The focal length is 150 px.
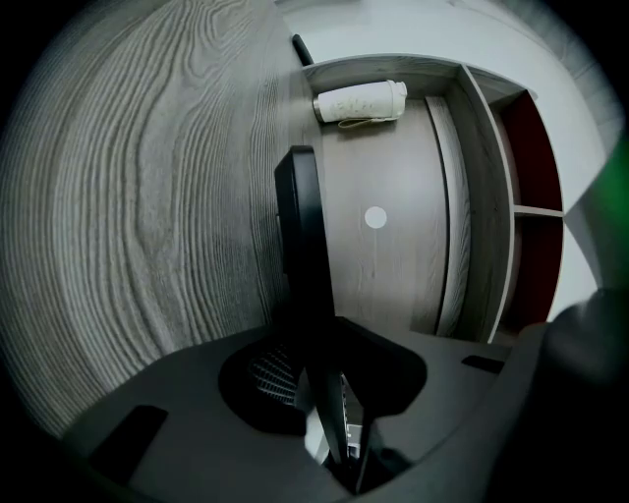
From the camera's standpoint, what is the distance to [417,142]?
10.01 inches

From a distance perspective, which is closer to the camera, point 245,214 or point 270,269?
point 245,214

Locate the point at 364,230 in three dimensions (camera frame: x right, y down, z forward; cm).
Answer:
(10.6, -4.4, 32.2)

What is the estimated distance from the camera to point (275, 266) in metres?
0.14

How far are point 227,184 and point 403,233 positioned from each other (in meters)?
0.33

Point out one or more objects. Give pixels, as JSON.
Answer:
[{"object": "keyboard", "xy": [301, 231]}]

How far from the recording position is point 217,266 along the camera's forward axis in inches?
3.01

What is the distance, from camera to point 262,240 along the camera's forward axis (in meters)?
0.12

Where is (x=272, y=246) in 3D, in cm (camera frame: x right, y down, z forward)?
(-4.1, -0.4, 13.3)

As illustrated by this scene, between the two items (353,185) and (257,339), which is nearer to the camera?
(257,339)

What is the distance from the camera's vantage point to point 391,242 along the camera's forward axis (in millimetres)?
308

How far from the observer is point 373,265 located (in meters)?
0.33

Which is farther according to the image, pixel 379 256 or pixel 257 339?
pixel 379 256

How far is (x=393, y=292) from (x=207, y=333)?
357mm

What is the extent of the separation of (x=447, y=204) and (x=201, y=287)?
0.41 m

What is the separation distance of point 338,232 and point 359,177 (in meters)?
0.14

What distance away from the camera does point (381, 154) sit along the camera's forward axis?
0.28m

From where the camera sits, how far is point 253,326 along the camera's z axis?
102mm
